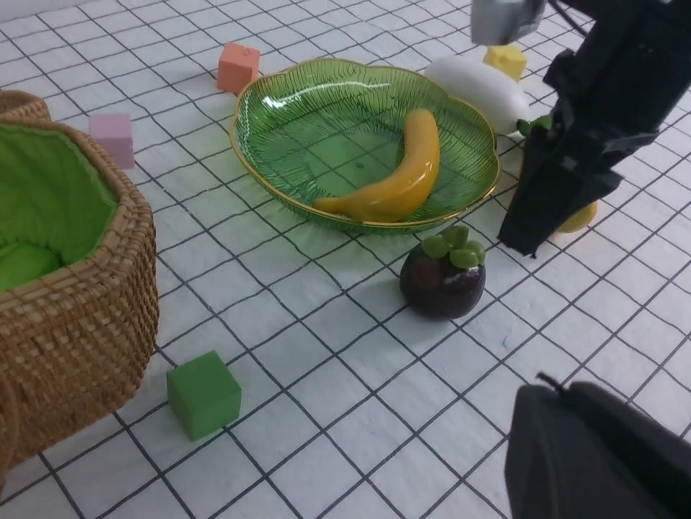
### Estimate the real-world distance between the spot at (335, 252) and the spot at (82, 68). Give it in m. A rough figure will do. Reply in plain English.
Going straight from the spot at (335, 252) to the spot at (82, 68) covers 0.36 meters.

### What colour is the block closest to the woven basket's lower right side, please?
It is green.

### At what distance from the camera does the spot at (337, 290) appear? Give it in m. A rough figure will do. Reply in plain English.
The image puts the spot at (337, 290) at a depth of 0.53 meters.

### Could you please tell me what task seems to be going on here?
Possibly picking up and sorting toy produce.

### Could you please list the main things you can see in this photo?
There is a woven basket, a green dish holding a banana, a dark purple fruit with a green top, several coloured blocks, a white object and parts of a black robot gripper on a tiled surface.

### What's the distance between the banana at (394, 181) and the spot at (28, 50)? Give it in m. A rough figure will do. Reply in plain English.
The spot at (28, 50) lies at a distance from the banana at (394, 181) of about 0.44 meters.

